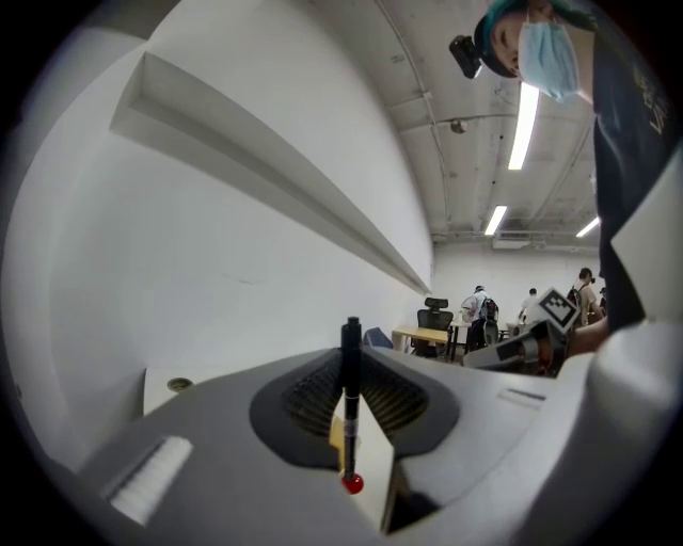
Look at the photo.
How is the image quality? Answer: It is brightly lit but strongly distorted by a fisheye lens, with dark corners and a somewhat soft look.
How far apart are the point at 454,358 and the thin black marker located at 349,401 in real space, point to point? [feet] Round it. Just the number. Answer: 13
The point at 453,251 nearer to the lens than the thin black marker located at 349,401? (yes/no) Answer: No.
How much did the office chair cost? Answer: The photo can't show what the chair cost.
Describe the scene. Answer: A fisheye view shows a white-walled room with a dark pen-like object with a red tip upright in the foreground, above a grey surface. A person in a blue face mask and dark top leans in at the right, near a device with a black-and-white square tag. Several other people, an office chair and tables are in the background.
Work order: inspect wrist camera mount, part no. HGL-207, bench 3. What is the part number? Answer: HGL-207
